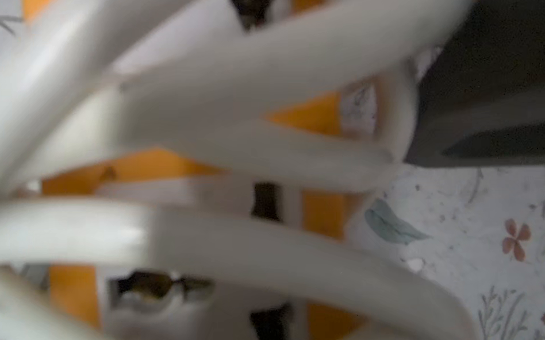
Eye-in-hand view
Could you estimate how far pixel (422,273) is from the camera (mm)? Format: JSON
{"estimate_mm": 146}

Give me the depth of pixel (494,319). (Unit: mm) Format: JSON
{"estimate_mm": 159}

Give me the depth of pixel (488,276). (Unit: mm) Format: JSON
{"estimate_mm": 158}

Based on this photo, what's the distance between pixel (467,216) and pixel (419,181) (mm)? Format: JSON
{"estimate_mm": 24}

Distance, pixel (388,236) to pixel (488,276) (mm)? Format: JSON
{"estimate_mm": 45}

